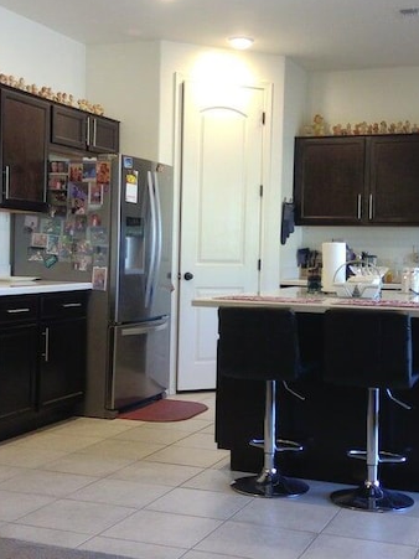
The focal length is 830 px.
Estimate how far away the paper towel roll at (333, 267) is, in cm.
469.9
